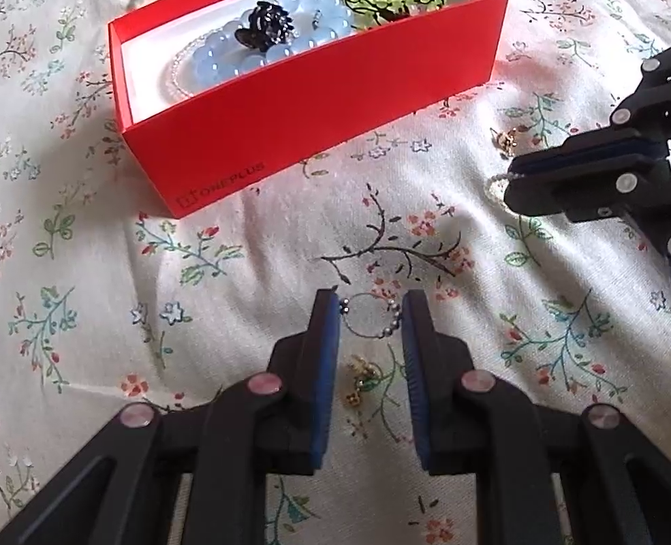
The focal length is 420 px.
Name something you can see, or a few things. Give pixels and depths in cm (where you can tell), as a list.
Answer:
- red open box [317,104]: 15.9 cm
- pale blue bead bracelet [223,56]
- small gold earring [505,137]: 17.4 cm

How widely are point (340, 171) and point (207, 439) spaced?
0.424 ft

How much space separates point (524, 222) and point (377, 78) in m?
0.09

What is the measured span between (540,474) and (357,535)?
0.08m

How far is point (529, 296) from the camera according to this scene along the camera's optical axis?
5.78 inches

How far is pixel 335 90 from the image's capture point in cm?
15.6

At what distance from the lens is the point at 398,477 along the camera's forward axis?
12.5cm

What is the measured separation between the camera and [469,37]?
163 millimetres

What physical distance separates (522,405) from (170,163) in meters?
0.14

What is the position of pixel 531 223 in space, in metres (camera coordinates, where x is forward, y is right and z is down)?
(0.158, 0.080, -0.018)

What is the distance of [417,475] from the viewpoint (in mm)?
124

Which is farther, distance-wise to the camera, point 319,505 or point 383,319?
point 383,319

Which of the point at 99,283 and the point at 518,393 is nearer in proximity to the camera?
the point at 518,393

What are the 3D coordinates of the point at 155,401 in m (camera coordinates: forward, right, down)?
(0.138, -0.065, 0.049)

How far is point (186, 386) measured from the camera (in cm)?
14.0

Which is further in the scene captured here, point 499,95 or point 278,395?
point 499,95

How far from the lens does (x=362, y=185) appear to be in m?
0.17

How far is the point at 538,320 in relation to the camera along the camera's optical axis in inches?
5.62
